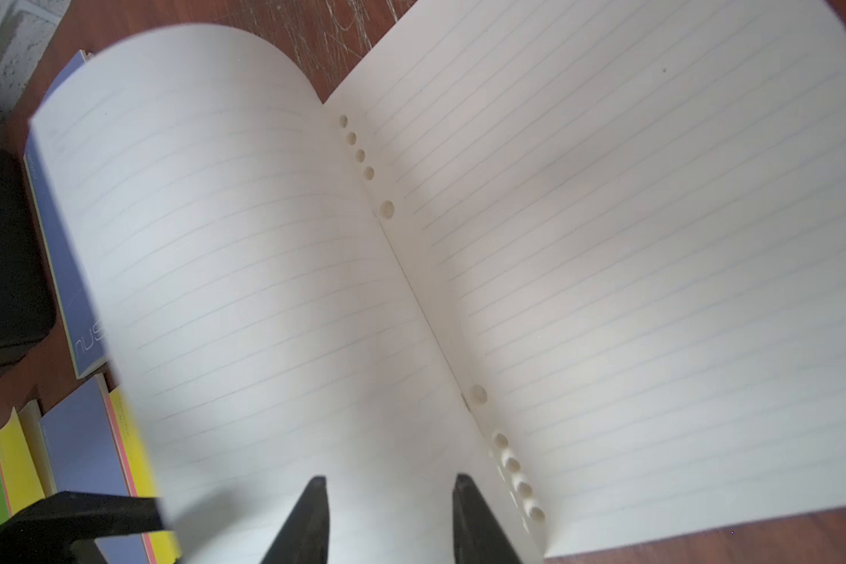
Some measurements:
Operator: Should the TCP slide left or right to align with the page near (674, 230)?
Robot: Right
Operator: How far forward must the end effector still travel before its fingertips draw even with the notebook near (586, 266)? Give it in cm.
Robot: 6.6 centimetres
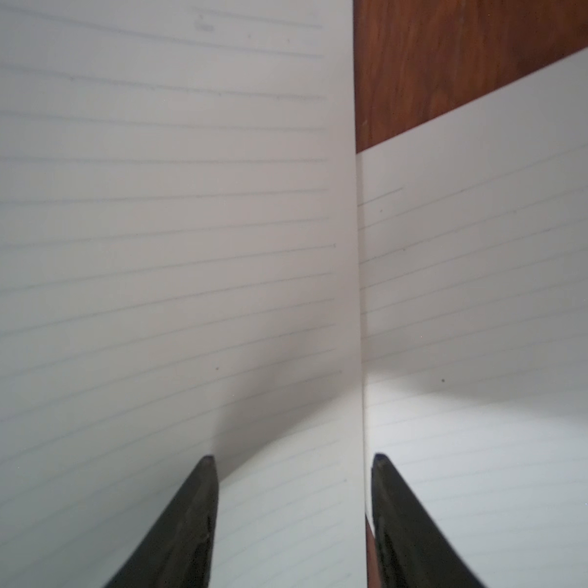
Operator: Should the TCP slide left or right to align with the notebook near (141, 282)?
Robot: Left
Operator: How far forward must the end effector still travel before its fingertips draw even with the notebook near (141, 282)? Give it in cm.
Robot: 1.4 centimetres
